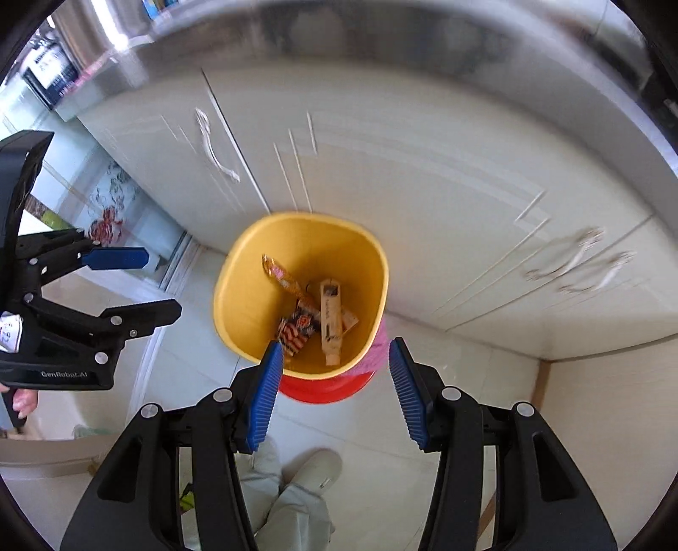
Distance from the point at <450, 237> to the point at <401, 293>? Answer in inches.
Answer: 10.7
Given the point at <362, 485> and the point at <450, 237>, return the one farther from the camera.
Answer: point at <362, 485>
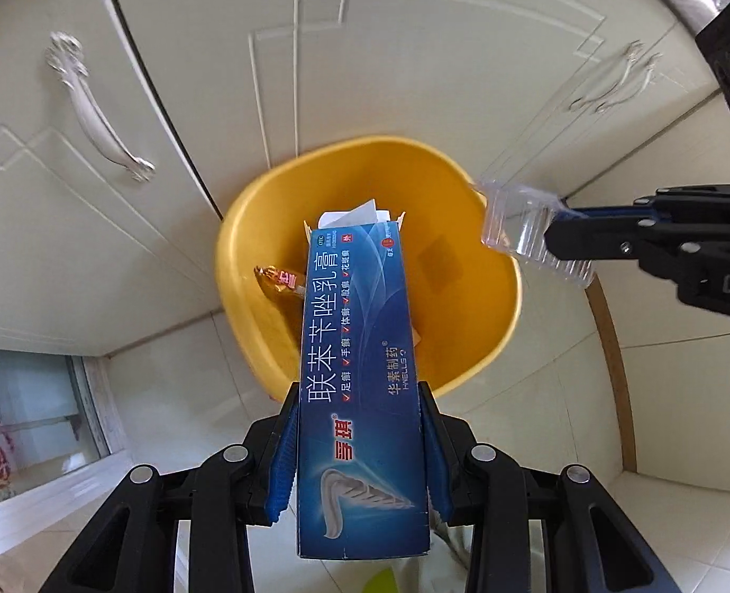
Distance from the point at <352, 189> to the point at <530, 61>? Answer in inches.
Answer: 8.4
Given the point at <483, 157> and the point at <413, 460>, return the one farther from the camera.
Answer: point at <483, 157>
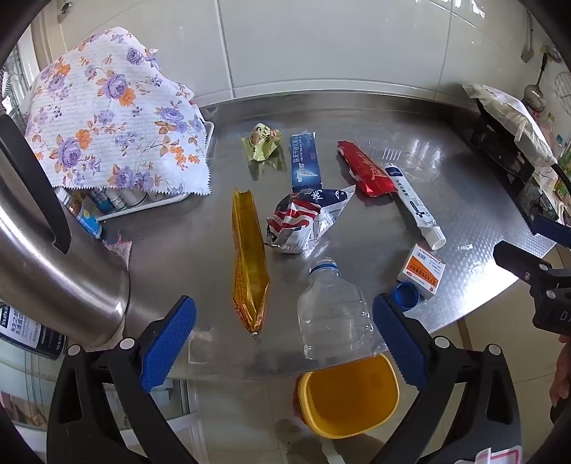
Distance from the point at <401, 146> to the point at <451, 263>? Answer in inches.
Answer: 10.6
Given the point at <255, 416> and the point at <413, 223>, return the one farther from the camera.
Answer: point at <255, 416>
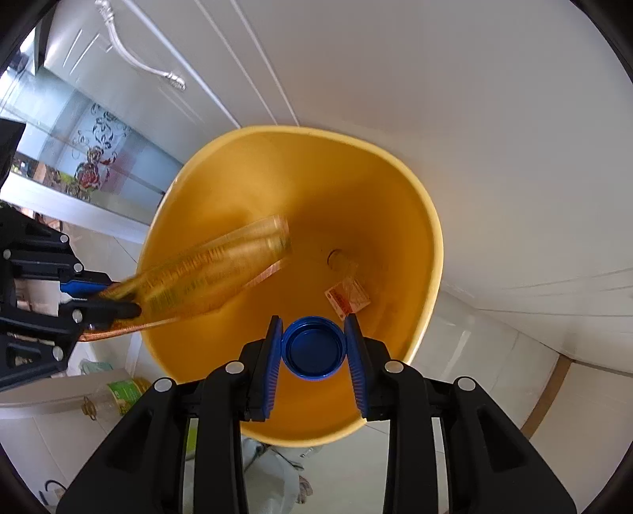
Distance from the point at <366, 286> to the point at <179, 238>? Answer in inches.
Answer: 9.5
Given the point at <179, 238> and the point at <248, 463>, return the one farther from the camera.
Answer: point at <248, 463>
